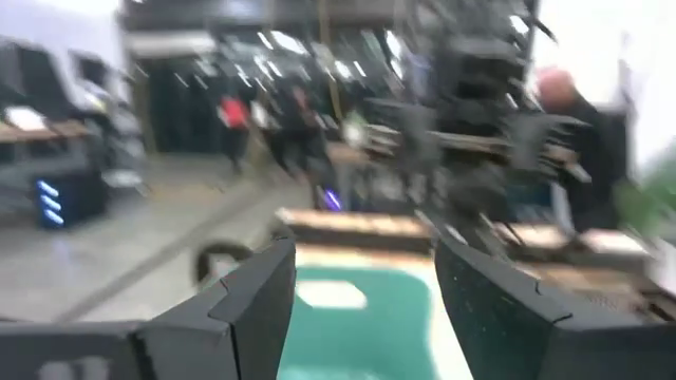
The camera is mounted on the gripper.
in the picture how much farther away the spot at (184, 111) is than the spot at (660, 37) ~3.8 feet
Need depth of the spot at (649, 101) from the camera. ~11.1 feet
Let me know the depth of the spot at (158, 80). ~14.5 feet
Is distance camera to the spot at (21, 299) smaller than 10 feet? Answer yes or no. yes
